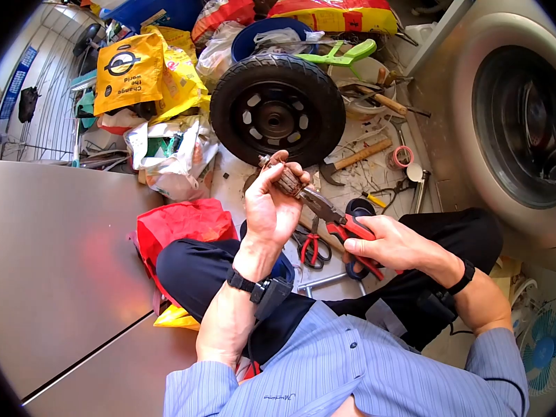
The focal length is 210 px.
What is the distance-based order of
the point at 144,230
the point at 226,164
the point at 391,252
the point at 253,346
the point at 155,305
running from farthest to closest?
the point at 226,164 → the point at 155,305 → the point at 144,230 → the point at 253,346 → the point at 391,252

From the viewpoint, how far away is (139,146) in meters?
0.591

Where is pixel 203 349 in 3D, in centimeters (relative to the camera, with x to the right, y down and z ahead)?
(-12.9, 23.6, 28.9)

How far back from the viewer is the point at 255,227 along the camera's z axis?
0.299 meters

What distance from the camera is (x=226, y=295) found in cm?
31.3

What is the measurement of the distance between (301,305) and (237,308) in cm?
19.1

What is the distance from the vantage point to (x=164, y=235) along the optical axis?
1.524 feet

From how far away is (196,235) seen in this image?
0.594 meters

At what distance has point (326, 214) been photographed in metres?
0.306

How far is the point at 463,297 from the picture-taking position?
21.5 centimetres

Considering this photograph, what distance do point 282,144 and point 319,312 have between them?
1.703 feet

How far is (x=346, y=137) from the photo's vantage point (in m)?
0.731

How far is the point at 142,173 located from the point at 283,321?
645 mm

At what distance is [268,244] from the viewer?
0.309 metres

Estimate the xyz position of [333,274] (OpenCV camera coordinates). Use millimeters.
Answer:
(203, 243, 745)

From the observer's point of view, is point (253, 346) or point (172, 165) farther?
point (172, 165)

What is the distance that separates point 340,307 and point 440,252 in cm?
27.1

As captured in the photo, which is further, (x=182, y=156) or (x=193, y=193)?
(x=193, y=193)

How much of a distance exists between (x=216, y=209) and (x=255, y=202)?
476mm

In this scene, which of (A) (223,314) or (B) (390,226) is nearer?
(B) (390,226)

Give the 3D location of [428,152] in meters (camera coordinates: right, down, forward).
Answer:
(0.510, -0.198, 0.580)

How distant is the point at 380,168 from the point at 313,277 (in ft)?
1.574

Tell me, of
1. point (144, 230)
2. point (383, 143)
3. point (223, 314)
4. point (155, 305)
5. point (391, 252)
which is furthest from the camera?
point (383, 143)
